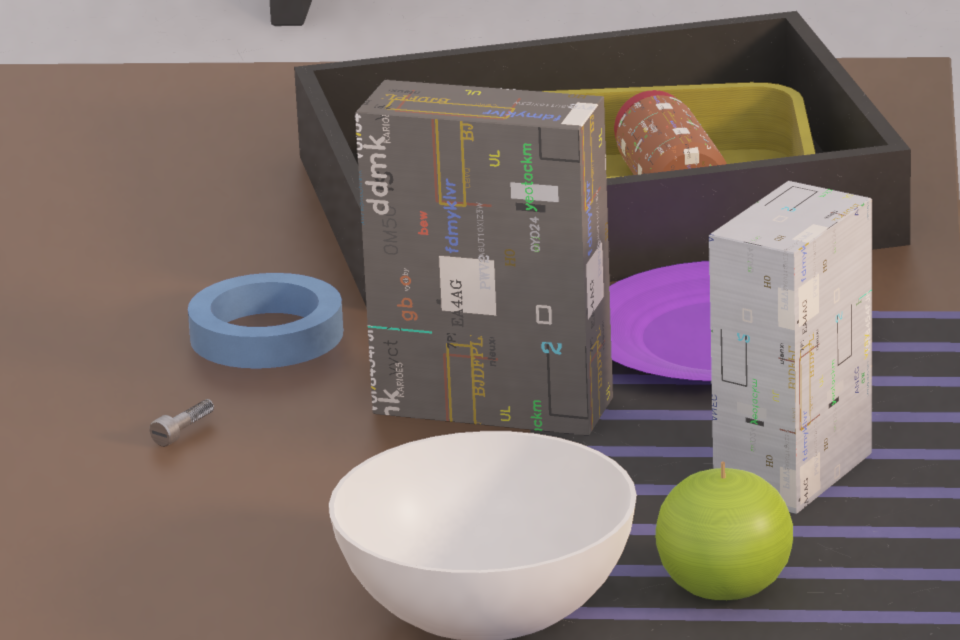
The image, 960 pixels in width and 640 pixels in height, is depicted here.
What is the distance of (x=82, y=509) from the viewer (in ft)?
8.41

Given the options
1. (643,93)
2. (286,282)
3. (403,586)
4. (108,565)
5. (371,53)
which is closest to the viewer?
(403,586)

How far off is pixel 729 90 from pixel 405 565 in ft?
2.68

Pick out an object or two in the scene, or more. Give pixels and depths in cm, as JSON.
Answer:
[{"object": "box", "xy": [793, 339], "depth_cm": 246.6}]

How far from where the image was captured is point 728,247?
8.097 feet

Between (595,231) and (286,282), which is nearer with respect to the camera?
(595,231)

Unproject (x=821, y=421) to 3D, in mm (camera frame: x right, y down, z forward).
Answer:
(216, 64, 2519)

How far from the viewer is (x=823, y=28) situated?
206.85 inches

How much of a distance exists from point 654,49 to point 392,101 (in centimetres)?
54.8

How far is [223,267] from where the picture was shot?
2.91 meters

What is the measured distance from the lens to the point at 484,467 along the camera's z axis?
2.48 metres

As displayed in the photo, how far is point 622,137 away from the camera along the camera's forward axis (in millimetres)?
2985

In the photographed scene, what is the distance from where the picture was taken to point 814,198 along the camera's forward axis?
2.52 metres

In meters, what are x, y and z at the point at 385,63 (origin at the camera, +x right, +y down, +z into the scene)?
(-0.073, -0.197, 3.063)

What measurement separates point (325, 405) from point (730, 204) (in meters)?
0.35

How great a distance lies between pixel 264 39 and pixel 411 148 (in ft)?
9.01

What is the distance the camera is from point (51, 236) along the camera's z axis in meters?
2.97

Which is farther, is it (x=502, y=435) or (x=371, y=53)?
(x=371, y=53)
